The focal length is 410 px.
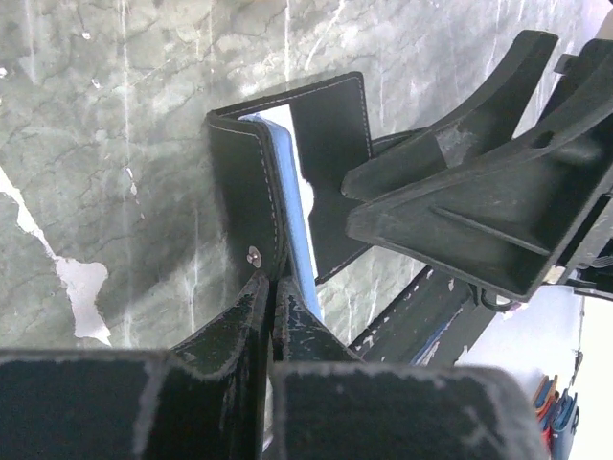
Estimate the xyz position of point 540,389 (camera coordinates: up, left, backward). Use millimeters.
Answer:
(-243, -356, -634)

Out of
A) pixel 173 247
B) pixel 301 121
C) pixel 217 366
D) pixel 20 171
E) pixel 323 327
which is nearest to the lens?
pixel 217 366

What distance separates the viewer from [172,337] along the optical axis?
0.580 ft

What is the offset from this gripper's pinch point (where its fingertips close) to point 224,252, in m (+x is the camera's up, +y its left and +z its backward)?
(0.008, 0.026, -0.039)

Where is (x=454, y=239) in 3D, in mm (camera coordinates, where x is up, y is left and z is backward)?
(-4, -63, -179)

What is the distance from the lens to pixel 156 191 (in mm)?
161

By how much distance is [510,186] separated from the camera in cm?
16.7

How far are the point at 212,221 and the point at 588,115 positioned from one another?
14.7 cm

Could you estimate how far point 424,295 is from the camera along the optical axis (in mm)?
327

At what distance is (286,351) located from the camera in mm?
80

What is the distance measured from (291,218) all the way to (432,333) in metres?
0.245

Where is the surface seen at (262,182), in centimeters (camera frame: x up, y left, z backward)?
(1.7, 1.6, -14.7)

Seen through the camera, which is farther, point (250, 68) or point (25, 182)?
point (250, 68)

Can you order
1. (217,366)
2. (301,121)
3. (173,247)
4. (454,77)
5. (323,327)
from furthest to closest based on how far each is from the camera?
(454,77) > (301,121) > (173,247) > (323,327) > (217,366)

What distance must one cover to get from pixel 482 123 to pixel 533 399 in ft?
1.873

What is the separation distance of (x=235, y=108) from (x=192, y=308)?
0.291 feet

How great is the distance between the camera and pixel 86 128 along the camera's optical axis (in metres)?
0.139

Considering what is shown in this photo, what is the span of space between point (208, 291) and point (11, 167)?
0.091 m

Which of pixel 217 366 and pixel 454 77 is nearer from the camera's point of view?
pixel 217 366

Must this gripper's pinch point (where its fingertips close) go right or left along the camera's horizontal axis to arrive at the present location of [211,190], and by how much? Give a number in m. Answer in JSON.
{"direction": "left", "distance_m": 0.030}

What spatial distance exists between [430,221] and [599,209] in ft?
0.211

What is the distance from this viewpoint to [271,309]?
0.114 metres

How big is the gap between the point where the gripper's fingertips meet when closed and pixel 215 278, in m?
0.049

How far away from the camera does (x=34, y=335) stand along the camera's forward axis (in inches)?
5.43

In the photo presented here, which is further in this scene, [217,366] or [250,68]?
[250,68]

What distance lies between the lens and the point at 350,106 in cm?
21.9

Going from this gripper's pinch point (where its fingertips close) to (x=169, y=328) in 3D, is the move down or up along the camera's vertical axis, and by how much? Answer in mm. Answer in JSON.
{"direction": "down", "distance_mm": 24}
